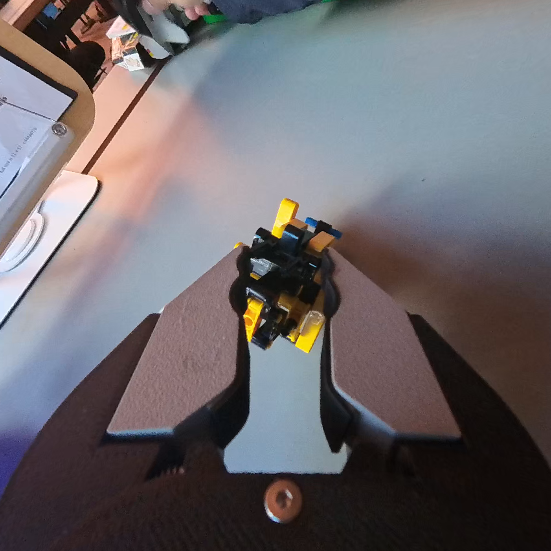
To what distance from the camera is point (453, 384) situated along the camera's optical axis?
7.1 cm

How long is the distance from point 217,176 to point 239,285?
21.3 centimetres

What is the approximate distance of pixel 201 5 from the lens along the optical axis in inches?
14.47

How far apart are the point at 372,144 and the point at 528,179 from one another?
0.099m

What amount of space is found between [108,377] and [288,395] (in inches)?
4.60

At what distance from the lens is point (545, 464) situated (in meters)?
0.056

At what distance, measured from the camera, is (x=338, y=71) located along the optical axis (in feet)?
0.918

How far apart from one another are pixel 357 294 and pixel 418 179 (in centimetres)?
13.2

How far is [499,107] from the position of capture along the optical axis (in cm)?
19.1

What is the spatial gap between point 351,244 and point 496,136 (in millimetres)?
104

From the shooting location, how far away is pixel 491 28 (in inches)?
8.71

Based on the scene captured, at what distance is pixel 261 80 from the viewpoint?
33.2cm

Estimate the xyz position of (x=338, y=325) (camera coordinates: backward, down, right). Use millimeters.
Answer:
(-89, 14, 18)

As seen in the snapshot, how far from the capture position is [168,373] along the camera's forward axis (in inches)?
3.00

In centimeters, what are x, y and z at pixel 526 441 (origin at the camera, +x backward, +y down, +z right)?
(-6.0, 3.2, 4.9)

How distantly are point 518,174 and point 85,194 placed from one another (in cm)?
42.9

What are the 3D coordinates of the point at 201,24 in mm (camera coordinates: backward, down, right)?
(-477, -371, -109)

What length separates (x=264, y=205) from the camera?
0.249m
